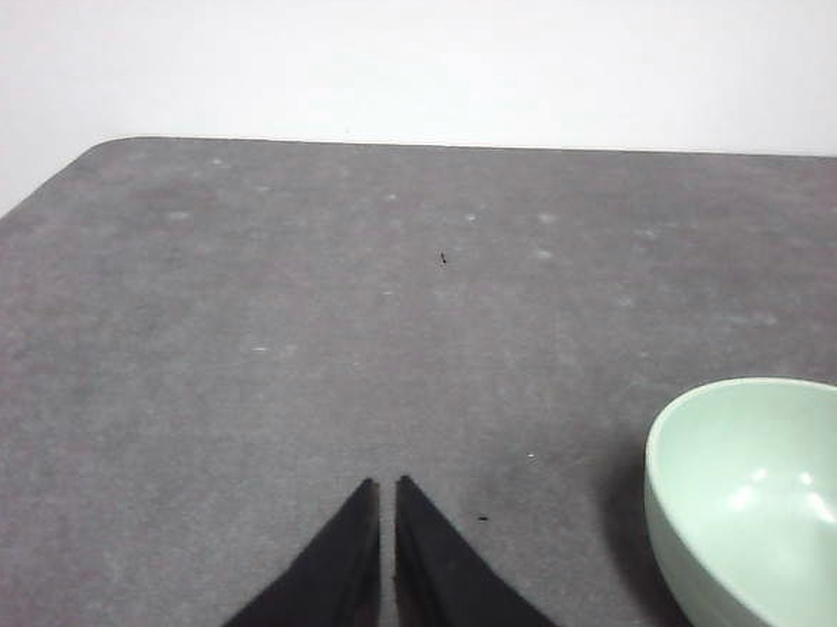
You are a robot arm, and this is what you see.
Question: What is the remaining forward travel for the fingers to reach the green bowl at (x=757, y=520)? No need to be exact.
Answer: Roughly 0.13 m

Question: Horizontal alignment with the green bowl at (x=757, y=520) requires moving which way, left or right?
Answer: Right

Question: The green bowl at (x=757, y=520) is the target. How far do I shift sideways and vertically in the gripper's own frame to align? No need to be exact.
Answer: Right 0.15 m and down 0.10 m

